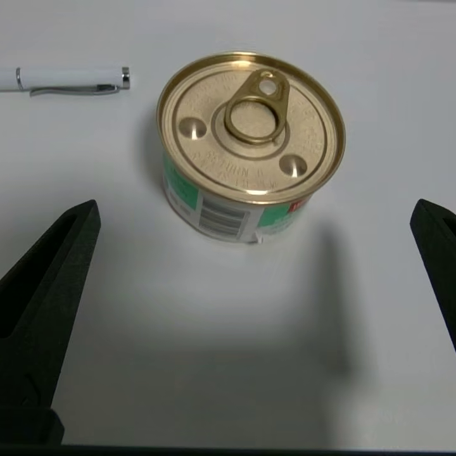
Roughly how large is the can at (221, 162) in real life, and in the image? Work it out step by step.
Real span: about 7.5 cm
Endpoints: (178, 213), (300, 70)
Span in pixels = sqrt((300 - 178)^2 + (213 - 70)^2) = 188 px
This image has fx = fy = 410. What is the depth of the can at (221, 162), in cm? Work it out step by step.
Distance from the camera = focal length * real span / span in pixels = 410 * 7.5 / 188 = 16.4 cm
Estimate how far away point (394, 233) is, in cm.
18.5
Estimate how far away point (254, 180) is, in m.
0.142
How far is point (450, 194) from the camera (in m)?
0.199
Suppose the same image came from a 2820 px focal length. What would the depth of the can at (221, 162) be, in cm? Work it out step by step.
Distance from the camera = focal length * real span / span in pixels = 2820 * 7.5 / 188 = 112.5 cm
